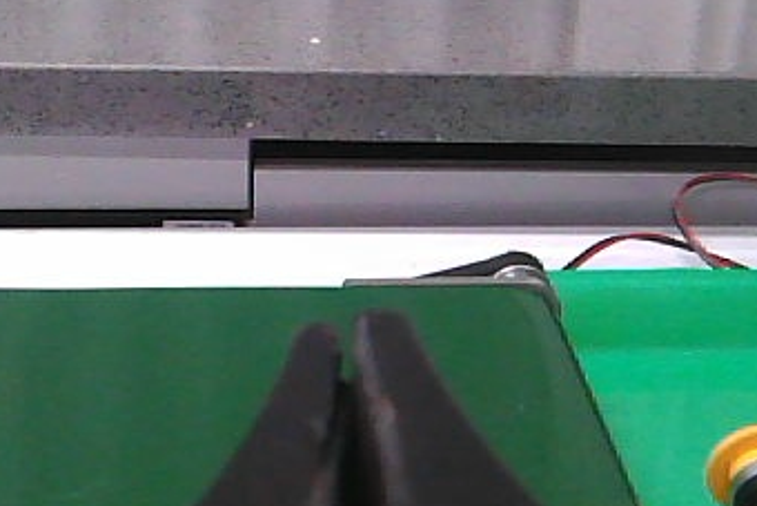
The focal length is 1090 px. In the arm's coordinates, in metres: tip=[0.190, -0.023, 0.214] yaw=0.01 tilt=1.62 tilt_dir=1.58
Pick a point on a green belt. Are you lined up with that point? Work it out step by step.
Green belt: at (36, 451)
Going straight down, the gripper lands: below the picture
Gap right in the picture ≈ -0.088 m
Gap up in the picture ≈ 0.168 m
Picture right, in the arm's axes = (cos(yaw), sin(yaw)) = (cos(0.01), sin(0.01)) = (1.000, 0.010)
Picture up, in the arm's axes = (-sin(yaw), cos(yaw)) = (-0.010, 1.000)
Move = gap right × picture right + gap up × picture up = -0.088 × (1.000, 0.010) + 0.168 × (-0.010, 1.000) = (-0.090, 0.167) m
Goal = tip + move = (0.190, -0.023) + (-0.090, 0.167) = (0.100, 0.144) m
Distance to move = √((-0.090)² + 0.167²) = 0.190 m
Lined up (within 0.02 m)? 0.190 ≥ 0.02, so no
